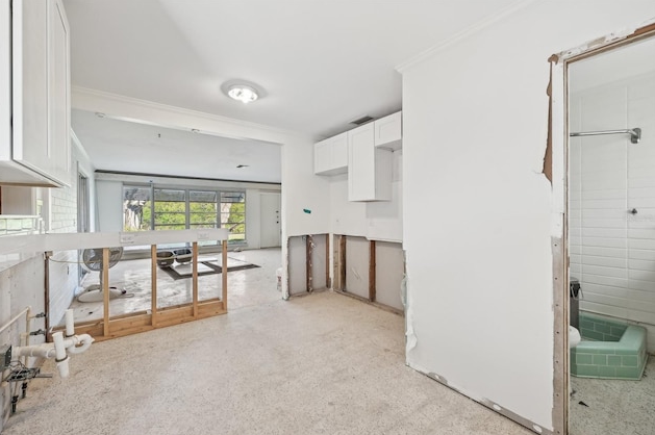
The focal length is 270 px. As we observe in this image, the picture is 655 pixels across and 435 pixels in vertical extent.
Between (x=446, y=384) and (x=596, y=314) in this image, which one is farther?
(x=596, y=314)

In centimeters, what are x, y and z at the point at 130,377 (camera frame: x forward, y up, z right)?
(205, -121, -149)

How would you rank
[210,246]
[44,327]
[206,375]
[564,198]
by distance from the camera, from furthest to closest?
1. [210,246]
2. [44,327]
3. [206,375]
4. [564,198]

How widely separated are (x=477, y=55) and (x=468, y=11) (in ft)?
0.85

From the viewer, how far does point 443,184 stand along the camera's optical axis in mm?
1956

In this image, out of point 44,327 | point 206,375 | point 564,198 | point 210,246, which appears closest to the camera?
point 564,198

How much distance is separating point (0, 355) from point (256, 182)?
8.42 metres

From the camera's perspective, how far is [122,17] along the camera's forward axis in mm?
1671

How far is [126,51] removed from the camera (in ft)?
6.62

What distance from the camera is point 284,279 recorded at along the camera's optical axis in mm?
3942

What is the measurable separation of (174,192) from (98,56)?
689cm

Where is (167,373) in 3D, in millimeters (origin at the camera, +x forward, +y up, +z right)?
(2102, -1205, -1243)

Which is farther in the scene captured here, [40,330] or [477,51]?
[40,330]

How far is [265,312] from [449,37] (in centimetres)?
329

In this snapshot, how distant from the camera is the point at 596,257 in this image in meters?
2.54

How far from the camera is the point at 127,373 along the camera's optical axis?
2.10m

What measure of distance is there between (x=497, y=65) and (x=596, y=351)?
217 cm

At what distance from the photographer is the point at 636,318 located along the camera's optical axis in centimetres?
233

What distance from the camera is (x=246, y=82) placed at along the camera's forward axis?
2475mm

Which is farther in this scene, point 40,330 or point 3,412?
point 40,330

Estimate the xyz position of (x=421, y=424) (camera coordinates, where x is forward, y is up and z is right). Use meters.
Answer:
(1.58, -1.20, 0.54)

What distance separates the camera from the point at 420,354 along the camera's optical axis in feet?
6.91

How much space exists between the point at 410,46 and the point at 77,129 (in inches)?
176
